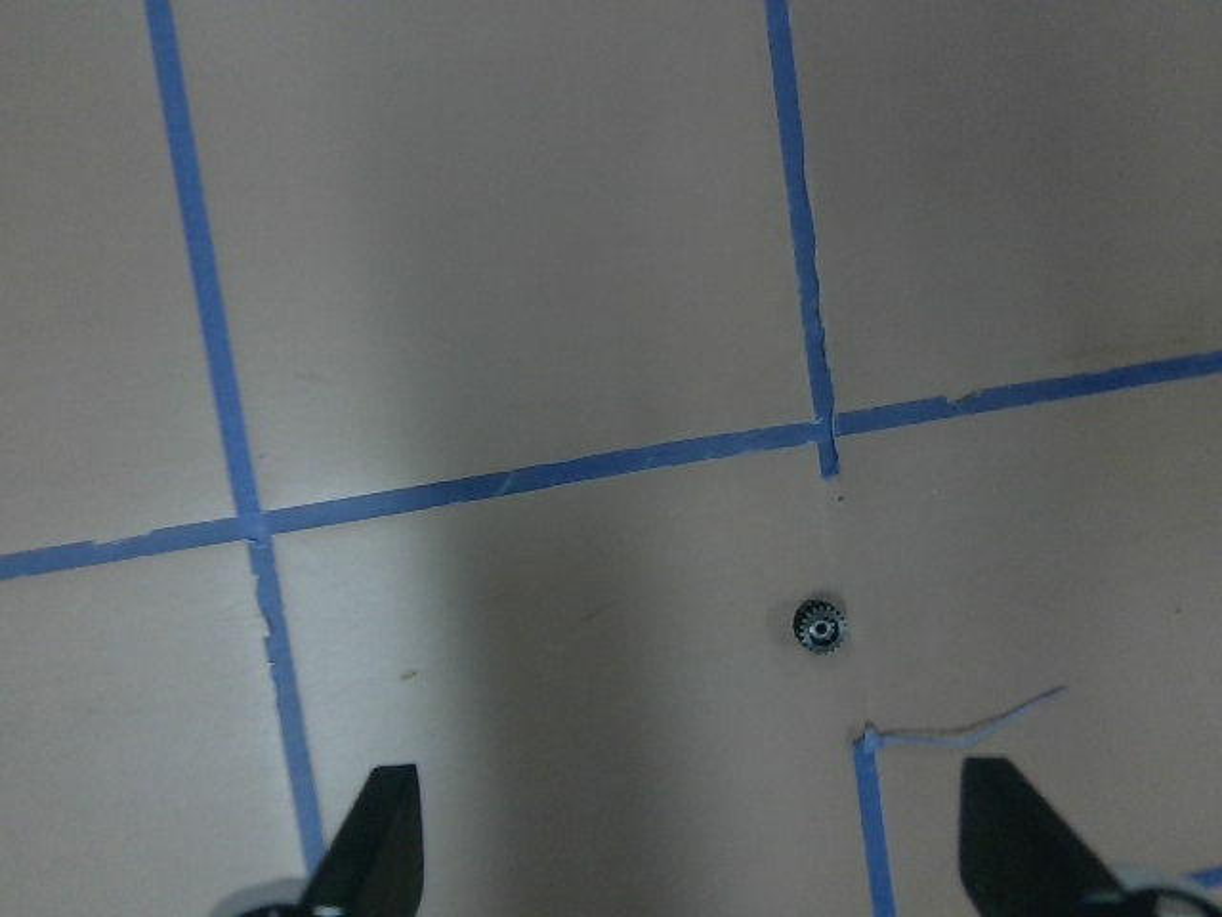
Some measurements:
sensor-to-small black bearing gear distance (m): 0.39
